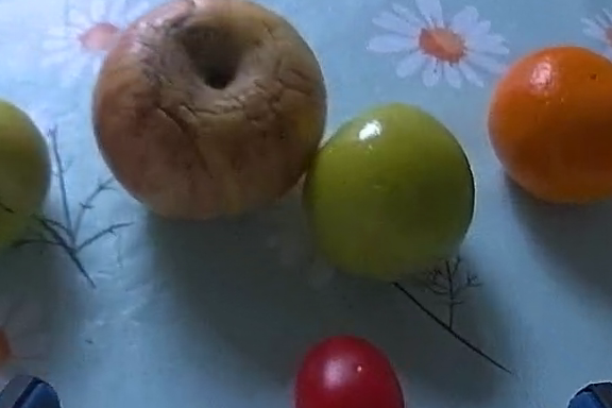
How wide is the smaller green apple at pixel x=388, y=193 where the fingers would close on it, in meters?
Roughly 0.05 meters.
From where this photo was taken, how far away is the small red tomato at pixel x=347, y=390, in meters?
Roughly 0.17 meters from the viewpoint.
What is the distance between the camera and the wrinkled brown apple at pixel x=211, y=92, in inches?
I'd estimate 7 inches.
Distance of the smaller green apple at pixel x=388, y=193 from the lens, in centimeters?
I'd estimate 18 centimeters.
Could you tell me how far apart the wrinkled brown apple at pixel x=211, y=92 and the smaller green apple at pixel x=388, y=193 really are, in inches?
Looks like 2 inches.
